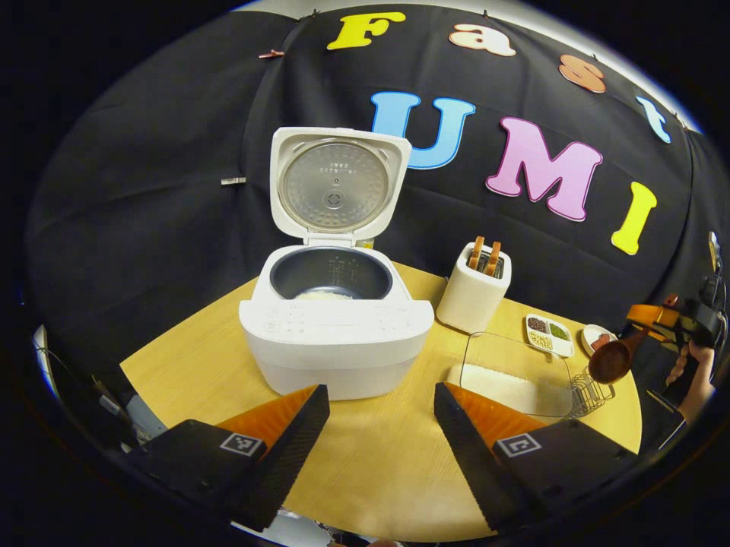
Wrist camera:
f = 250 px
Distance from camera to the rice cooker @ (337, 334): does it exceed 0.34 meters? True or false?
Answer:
False
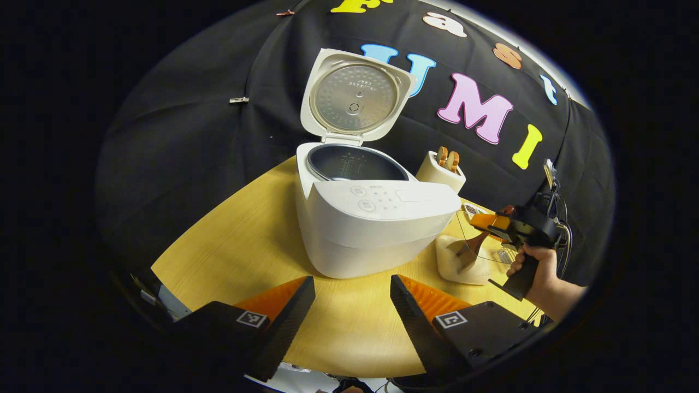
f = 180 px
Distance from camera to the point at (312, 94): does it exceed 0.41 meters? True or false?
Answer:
False
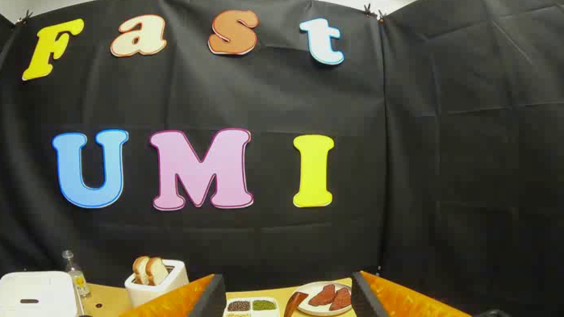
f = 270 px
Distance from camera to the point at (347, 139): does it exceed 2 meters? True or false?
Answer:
False
